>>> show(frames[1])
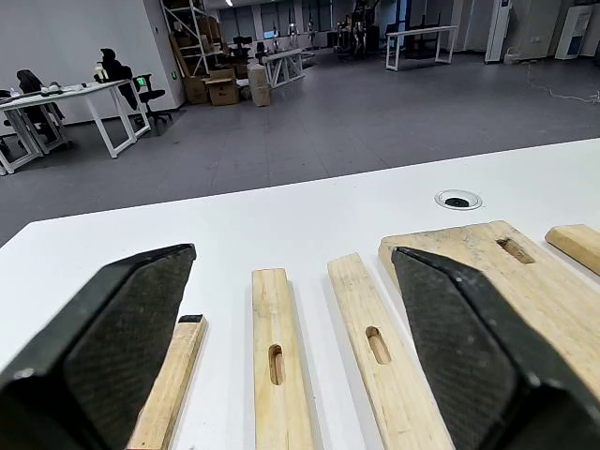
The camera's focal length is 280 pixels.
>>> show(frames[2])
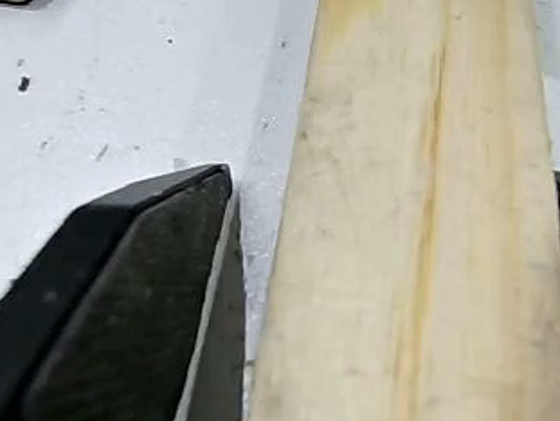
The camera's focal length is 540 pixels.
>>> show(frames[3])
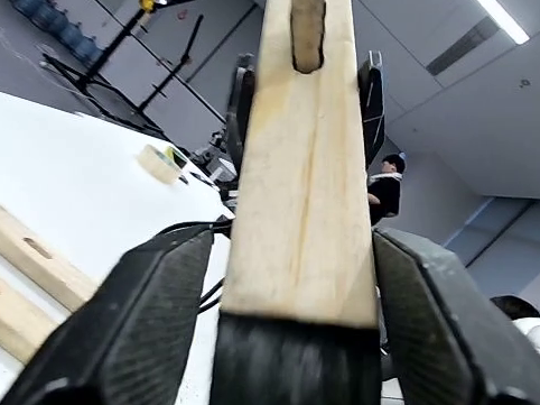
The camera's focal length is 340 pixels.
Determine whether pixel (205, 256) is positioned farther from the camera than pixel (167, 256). Yes.
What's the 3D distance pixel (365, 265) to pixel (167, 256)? 49 millimetres.
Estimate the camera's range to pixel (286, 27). 132 millimetres.
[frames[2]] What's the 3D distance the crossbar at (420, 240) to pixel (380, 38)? 36 millimetres.
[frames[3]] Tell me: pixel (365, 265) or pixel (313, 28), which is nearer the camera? Pixel (365, 265).
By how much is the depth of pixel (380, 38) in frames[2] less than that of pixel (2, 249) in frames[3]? 261 millimetres.
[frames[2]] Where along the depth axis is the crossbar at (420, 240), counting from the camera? 72 millimetres.
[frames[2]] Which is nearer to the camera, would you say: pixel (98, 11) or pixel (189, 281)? Pixel (189, 281).
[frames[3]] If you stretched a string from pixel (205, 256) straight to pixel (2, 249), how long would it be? 347 millimetres.
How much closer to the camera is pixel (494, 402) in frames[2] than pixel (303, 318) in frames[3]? 23 millimetres.
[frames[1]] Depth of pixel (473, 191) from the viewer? 432 millimetres.
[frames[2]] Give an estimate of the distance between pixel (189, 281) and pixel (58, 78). 65 millimetres.
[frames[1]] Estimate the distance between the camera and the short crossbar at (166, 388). 221 millimetres.
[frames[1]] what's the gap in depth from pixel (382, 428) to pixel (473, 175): 295 millimetres.
